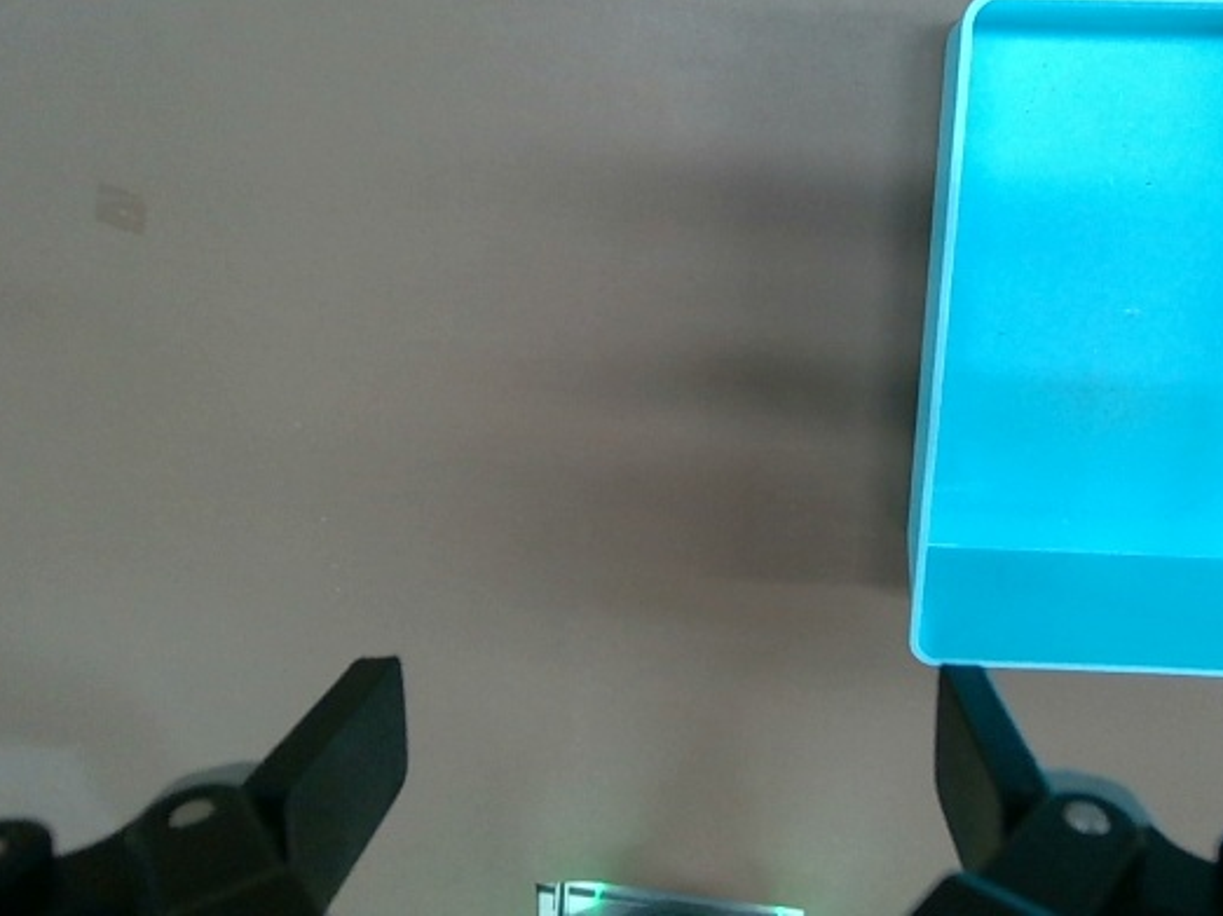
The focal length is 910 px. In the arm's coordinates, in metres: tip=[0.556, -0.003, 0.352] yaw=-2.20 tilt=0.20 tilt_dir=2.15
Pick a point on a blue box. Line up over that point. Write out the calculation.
Blue box: pixel (1205, 354)
Where the gripper would land: (757, 275)
Offset right in the image ≈ 0.246 m
Offset up in the image ≈ -0.045 m
Image right, in the arm's axes = (cos(yaw), sin(yaw)) = (cos(-2.20), sin(-2.20)) = (-0.589, -0.808)
Image up, in the arm's axes = (-sin(yaw), cos(yaw)) = (0.808, -0.589)
Move = offset right × image right + offset up × image up = 0.246 × (-0.589, -0.808) + (-0.045) × (0.808, -0.589) = (-0.181, -0.172) m
New position = tip + move = (0.556, -0.003) + (-0.181, -0.172) = (0.375, -0.175) m
Distance to move = √((-0.181)² + (-0.172)²) = 0.250 m
Already lined up (within 0.02 m)? 0.250 ≥ 0.02, so no
